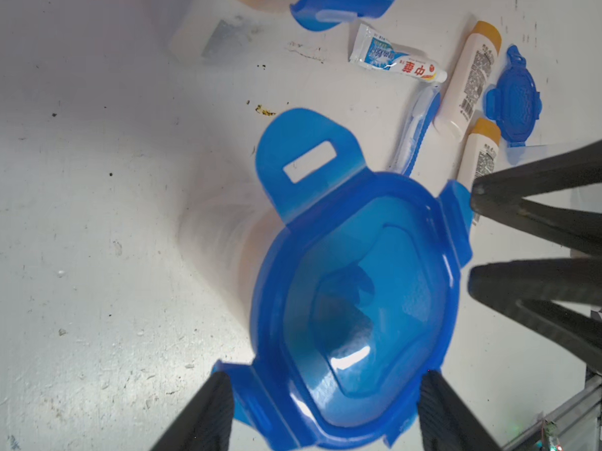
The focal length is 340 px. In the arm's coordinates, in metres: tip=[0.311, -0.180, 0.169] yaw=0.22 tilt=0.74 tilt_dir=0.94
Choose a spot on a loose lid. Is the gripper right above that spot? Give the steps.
Loose lid: at (514, 104)
Going straight down, the gripper lands at: (290, 362)
Error right in the image ≈ 0.376 m
Error up in the image ≈ 0.143 m
Image right, in the arm's axes = (cos(yaw), sin(yaw)) = (cos(0.22), sin(0.22)) = (0.976, 0.218)
Image up, in the arm's axes = (-sin(yaw), cos(yaw)) = (-0.218, 0.976)
Move = error right × image right + error up × image up = 0.376 × (0.976, 0.218) + 0.143 × (-0.218, 0.976) = (0.336, 0.222) m
Goal = tip + move = (0.311, -0.180) + (0.336, 0.222) = (0.647, 0.042) m
Length of the move = √(0.336² + 0.222²) = 0.403 m
Lined up (within 0.02 m)? 0.403 ≥ 0.02, so no
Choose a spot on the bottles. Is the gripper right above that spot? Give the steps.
Bottles: at (473, 72)
Going straight down, the gripper lands at: (290, 362)
Error right in the image ≈ 0.270 m
Error up in the image ≈ 0.157 m
Image right, in the arm's axes = (cos(yaw), sin(yaw)) = (cos(0.22), sin(0.22)) = (0.976, 0.218)
Image up, in the arm's axes = (-sin(yaw), cos(yaw)) = (-0.218, 0.976)
Move = error right × image right + error up × image up = 0.270 × (0.976, 0.218) + 0.157 × (-0.218, 0.976) = (0.229, 0.212) m
Goal = tip + move = (0.311, -0.180) + (0.229, 0.212) = (0.540, 0.032) m
Length of the move = √(0.229² + 0.212²) = 0.312 m
Lined up (within 0.02 m)? 0.312 ≥ 0.02, so no
